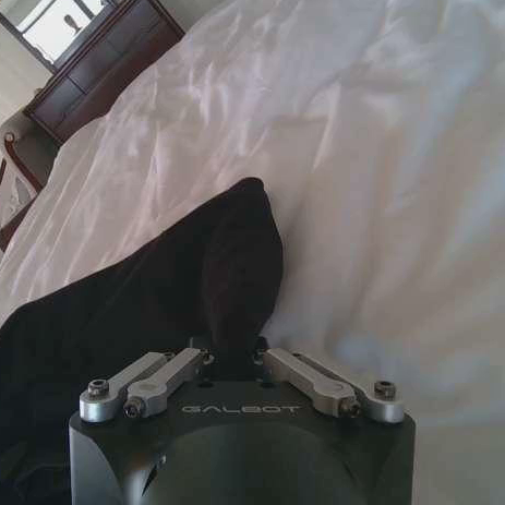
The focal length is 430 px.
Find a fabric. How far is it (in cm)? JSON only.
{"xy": [391, 109], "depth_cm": 30.6}
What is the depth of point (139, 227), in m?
0.49
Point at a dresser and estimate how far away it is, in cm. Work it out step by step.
Position in the image: (139, 31)
Opposite edges: (42, 128), (163, 7)
Size in pixels = sqrt((163 - 42)**2 + (128 - 7)**2) = 171 px
Actual size ~ 112.9 cm
Distance = focal length * actual size / size in pixels = 430 * 112.9 / 171 = 283.9 cm
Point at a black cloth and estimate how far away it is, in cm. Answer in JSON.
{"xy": [180, 280], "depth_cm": 29.1}
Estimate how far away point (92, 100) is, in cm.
289.0
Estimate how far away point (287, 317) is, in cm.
25.5
